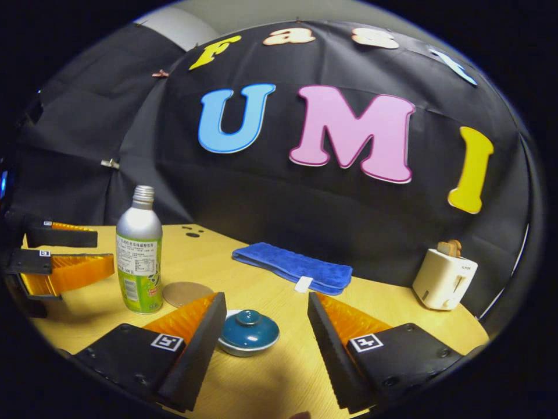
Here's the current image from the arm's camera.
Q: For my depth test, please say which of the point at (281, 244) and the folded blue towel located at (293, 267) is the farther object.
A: point at (281, 244)
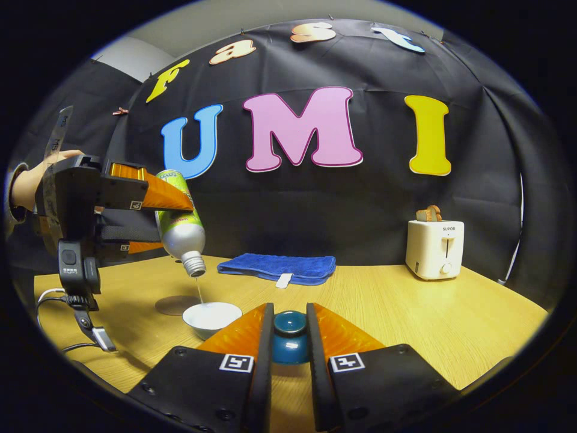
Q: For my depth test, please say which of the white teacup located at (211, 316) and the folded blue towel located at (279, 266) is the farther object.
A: folded blue towel
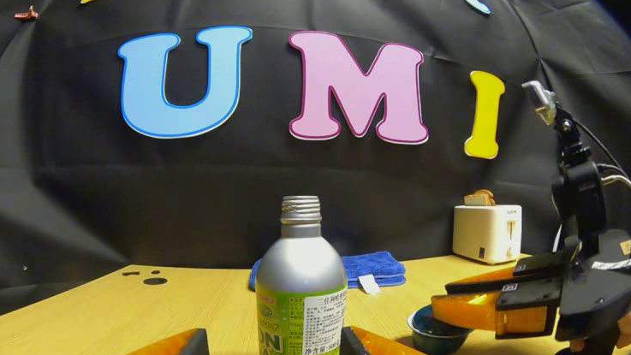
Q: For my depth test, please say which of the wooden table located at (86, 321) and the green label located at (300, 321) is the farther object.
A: wooden table
